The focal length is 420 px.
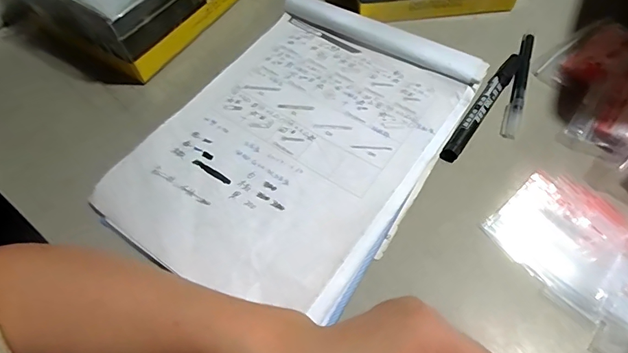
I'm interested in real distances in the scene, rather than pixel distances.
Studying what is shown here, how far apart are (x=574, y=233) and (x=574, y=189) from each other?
0.04 meters

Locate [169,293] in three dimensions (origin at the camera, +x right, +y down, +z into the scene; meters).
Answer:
(-0.090, 0.073, 0.265)

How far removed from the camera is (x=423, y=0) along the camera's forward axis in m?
0.43

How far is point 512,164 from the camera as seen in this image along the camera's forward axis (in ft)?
1.20

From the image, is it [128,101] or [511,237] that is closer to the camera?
[511,237]

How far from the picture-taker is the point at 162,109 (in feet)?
1.32

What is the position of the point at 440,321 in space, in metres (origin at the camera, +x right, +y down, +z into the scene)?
(0.067, 0.076, 0.219)

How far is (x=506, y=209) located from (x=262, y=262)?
199 mm

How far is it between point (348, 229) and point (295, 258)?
0.05 metres

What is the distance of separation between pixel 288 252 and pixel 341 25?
24.9cm

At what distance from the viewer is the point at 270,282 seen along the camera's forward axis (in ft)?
1.03

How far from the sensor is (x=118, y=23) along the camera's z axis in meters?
0.37

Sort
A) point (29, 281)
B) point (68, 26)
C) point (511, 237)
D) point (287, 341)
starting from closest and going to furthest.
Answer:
point (287, 341) → point (29, 281) → point (511, 237) → point (68, 26)

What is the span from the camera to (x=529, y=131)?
376 millimetres

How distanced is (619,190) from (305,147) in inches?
10.47

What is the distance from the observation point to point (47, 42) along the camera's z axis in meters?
0.46

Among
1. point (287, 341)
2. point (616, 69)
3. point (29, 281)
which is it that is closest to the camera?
point (287, 341)

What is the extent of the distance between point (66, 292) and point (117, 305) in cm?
3.4

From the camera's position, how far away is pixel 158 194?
1.157 feet

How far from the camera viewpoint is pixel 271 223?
1.101ft

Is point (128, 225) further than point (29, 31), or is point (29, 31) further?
point (29, 31)

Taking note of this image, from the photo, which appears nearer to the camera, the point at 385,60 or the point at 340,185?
the point at 340,185

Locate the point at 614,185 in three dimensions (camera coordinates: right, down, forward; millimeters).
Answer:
(252, 7, 347)
